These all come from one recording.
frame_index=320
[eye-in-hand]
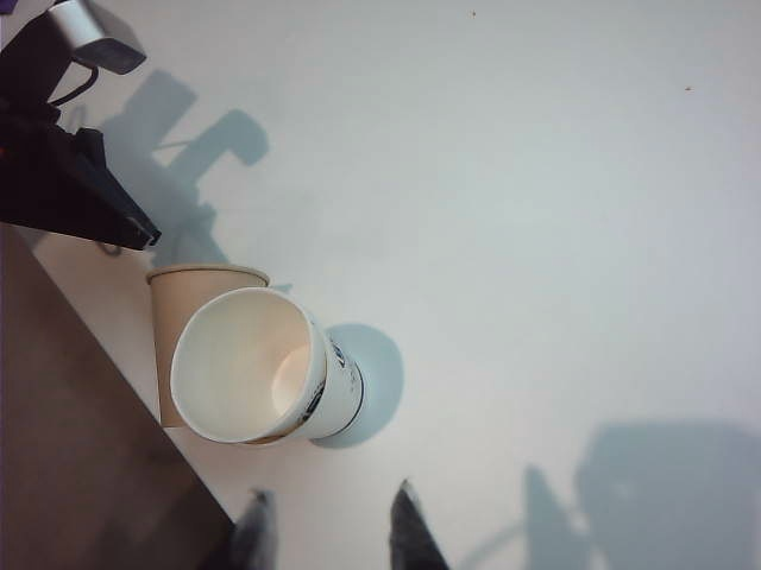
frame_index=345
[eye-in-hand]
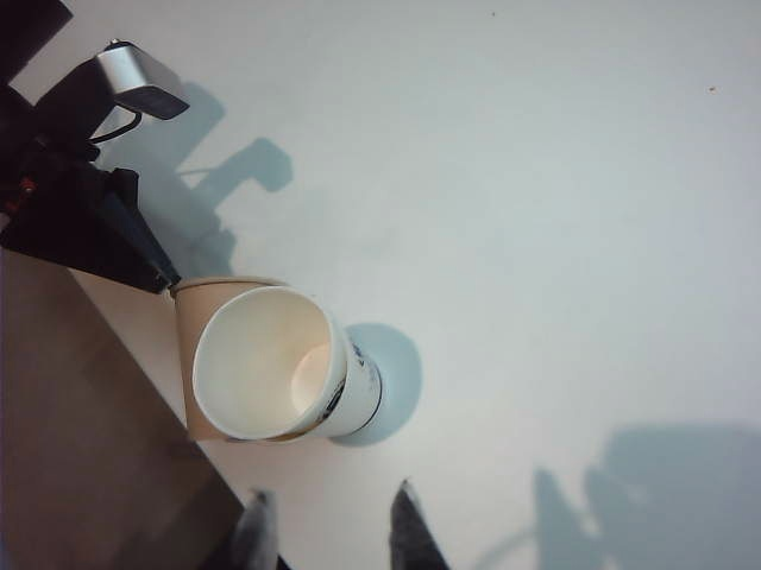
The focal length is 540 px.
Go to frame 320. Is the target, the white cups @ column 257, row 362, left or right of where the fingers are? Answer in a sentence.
For the white cups @ column 257, row 362, it's left.
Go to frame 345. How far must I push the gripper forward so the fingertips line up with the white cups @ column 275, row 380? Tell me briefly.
Estimated 7.8 inches.
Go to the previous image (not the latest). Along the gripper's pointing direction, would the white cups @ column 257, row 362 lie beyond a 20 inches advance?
nope
